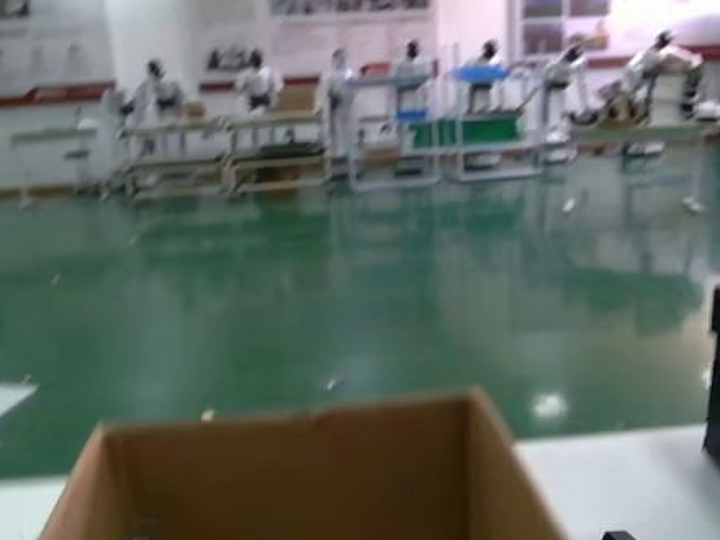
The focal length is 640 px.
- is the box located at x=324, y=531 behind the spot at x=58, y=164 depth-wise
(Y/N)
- N.
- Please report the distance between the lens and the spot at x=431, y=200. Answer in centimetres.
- Approx. 575.9 centimetres.
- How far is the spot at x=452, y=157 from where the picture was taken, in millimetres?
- Approx. 6538 millimetres.
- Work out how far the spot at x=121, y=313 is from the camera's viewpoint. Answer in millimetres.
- Approx. 3524 millimetres.
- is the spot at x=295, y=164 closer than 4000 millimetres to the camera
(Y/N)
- N.
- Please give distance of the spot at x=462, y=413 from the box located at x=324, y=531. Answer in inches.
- Approx. 4.9 inches.
